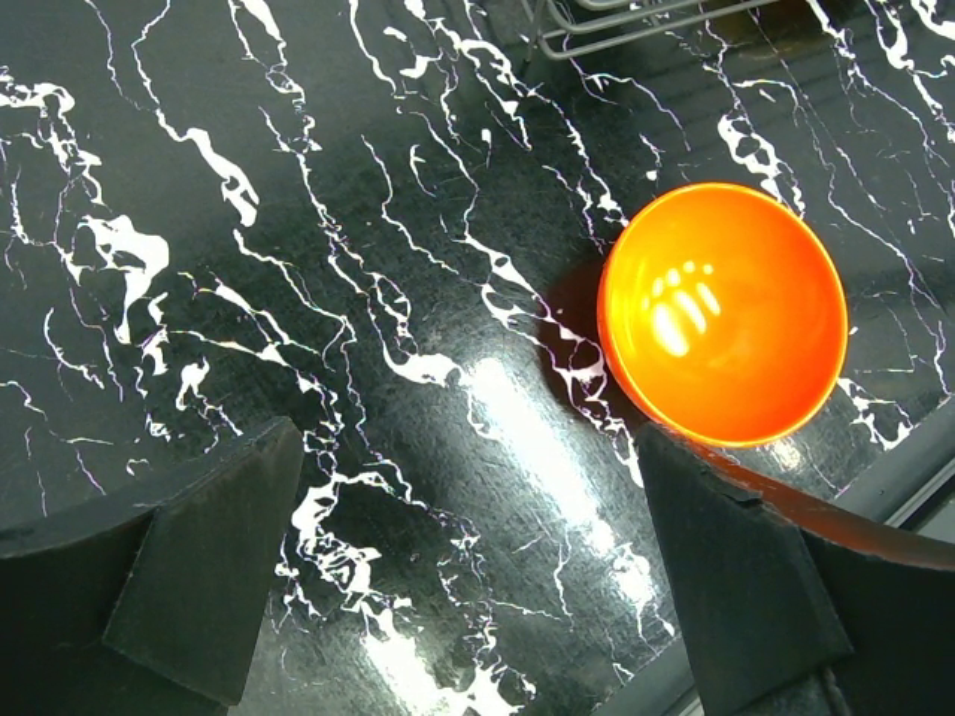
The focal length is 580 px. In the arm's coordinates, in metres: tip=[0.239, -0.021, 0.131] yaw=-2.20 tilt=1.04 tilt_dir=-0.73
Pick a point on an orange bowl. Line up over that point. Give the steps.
Orange bowl: pixel (724, 313)
Spot straight below the gripper: (429, 447)
Error right in the image ~ 0.137 m
Error up in the image ~ 0.065 m
Image right, in the arm's axes = (cos(yaw), sin(yaw)) = (cos(-2.20), sin(-2.20)) = (-0.589, -0.808)
Image up, in the arm's axes = (-sin(yaw), cos(yaw)) = (0.808, -0.589)
Move = error right * image right + error up * image up = 0.137 * (-0.589, -0.808) + 0.065 * (0.808, -0.589) = (-0.028, -0.149) m
Goal = tip + move = (0.239, -0.021) + (-0.028, -0.149) = (0.211, -0.170) m
Distance to move = sqrt((-0.028)**2 + (-0.149)**2) = 0.152 m
Lined up before the move (within 0.02 m)? 0.152 >= 0.02, so no
